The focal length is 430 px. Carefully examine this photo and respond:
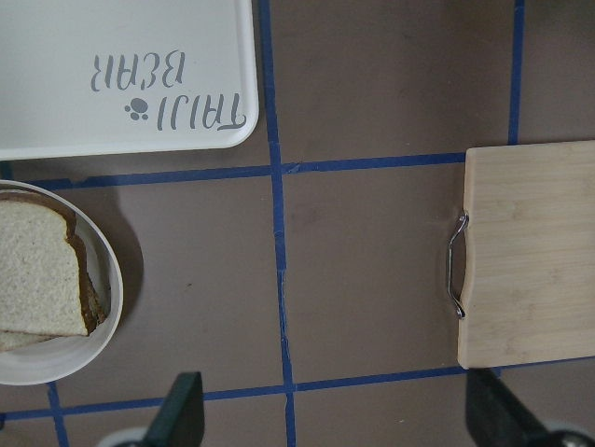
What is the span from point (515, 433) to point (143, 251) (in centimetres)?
37.8

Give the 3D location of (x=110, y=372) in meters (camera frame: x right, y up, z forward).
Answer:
(-0.195, -0.156, 0.453)

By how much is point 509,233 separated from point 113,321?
1.309ft

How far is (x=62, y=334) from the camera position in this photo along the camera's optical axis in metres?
0.411

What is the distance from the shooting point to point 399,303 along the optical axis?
46.3 cm

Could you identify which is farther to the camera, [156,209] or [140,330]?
[140,330]

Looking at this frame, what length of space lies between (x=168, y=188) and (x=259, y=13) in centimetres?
18.0

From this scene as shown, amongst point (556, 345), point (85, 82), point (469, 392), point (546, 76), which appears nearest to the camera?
point (469, 392)

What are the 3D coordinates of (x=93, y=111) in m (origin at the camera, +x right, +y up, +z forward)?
(-0.183, 0.100, 0.389)

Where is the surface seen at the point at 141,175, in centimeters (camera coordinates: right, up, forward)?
(-14.7, 4.5, 40.8)

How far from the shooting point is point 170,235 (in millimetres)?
424

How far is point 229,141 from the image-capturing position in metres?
0.399

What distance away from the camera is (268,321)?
45.4 centimetres

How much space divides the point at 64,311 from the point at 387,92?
1.202 feet

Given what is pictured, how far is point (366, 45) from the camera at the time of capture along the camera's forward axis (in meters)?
0.399

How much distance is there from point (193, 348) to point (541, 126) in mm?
420

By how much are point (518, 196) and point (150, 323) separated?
0.390 m

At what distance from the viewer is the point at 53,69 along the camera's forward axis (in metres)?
0.378

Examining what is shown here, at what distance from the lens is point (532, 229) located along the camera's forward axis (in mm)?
436

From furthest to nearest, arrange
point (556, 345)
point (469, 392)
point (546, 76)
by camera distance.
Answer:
point (556, 345) → point (546, 76) → point (469, 392)

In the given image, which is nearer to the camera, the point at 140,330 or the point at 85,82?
the point at 85,82

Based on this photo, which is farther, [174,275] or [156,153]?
[174,275]

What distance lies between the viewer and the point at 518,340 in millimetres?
469
